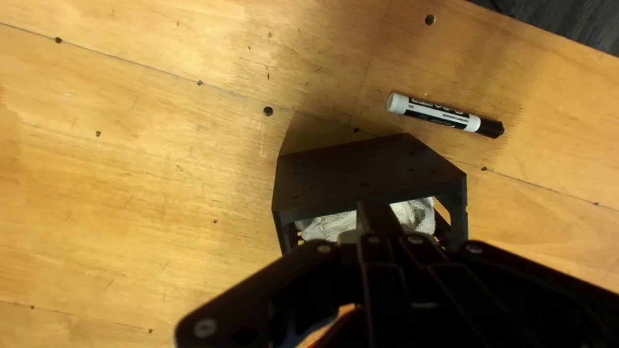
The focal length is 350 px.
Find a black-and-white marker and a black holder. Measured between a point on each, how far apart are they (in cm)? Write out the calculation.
Black-and-white marker: pixel (444, 115), depth ≈ 34.1 cm
Black holder: pixel (363, 168), depth ≈ 28.4 cm
Offset in the image plane ≈ 10.1 cm
Depth offset = 34.1 - 28.4 = 5.7 cm
Total distance = √(offset in the image plane² + depth offset²) = √(10.1² + 5.7²) = 11.6 cm
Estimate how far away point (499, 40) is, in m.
0.337
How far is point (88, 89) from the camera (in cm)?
33.4
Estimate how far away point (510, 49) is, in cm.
34.0
